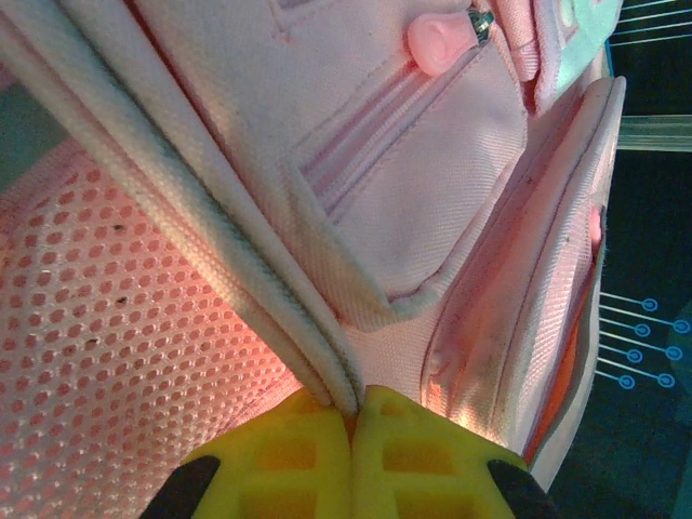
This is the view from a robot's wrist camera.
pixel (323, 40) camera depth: 8.4 centimetres.
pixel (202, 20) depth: 6.1 centimetres.
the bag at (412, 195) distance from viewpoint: 10.3 centimetres.
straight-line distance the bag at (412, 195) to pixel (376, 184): 1.2 centimetres.
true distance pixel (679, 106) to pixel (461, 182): 67.3 centimetres.
